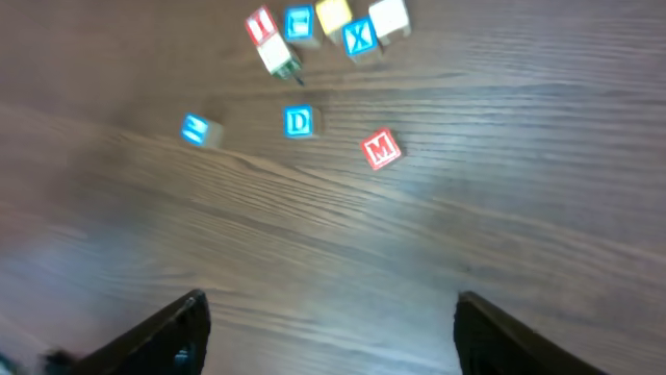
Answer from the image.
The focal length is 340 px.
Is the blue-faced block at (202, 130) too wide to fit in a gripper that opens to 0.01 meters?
yes
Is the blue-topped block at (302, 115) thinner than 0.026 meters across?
no
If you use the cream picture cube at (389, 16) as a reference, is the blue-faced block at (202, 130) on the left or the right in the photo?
left
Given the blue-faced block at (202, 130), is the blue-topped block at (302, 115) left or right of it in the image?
right
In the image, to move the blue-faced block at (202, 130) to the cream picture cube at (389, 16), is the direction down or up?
up
